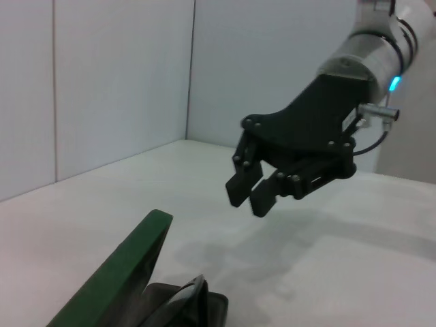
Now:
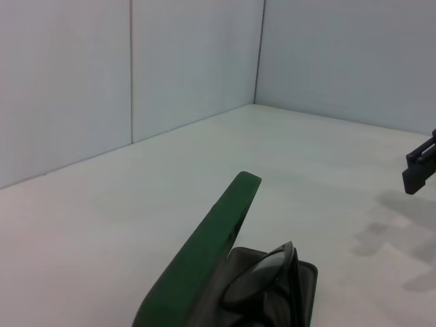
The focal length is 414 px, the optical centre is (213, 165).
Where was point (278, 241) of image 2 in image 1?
[195, 274]
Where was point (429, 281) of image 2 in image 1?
[330, 304]
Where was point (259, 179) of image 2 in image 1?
[171, 216]
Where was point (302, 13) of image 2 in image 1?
[225, 56]
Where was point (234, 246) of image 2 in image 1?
[150, 282]
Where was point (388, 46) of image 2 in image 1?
[303, 87]
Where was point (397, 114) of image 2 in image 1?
hidden
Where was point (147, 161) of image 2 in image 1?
[70, 199]
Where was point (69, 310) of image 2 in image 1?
out of view
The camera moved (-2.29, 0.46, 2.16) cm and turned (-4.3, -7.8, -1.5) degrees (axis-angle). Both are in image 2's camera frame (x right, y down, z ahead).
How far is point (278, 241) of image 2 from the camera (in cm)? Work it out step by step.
Match in image 1: (195, 274)
Lens distortion: small
With the camera's turn undone = (195, 274) rotated by (4.3, 7.8, 1.5) degrees = (249, 242)
Shift in x = 249 - 278 = -29 px
Pixels from centre = 249 - 213 = 36 px
Depth = (focal length * move right - pixels from centre * move ahead) / shift = (414 * (-2.29) - 36 * 2.16) / (-29) = (-948.06 - 77.76) / (-29) = -1025.82 / (-29) = 35.4 cm
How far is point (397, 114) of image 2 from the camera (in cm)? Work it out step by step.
Match in image 1: hidden, so can't triangulate
Depth by eye: about 75.6 cm
